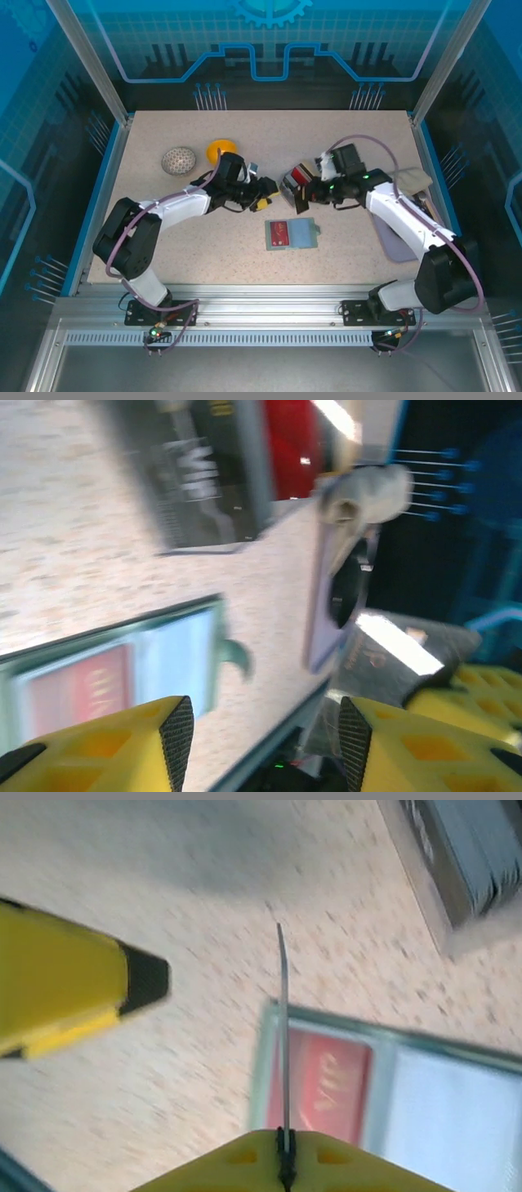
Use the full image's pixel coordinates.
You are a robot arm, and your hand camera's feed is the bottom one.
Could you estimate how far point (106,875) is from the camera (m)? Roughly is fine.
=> 0.36 metres
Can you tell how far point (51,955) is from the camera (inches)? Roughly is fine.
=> 5 inches
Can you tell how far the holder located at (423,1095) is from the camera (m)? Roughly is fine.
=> 0.23 metres
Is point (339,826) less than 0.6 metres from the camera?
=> yes
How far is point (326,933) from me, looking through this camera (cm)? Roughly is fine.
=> 26 centimetres
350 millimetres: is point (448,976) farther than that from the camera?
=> no
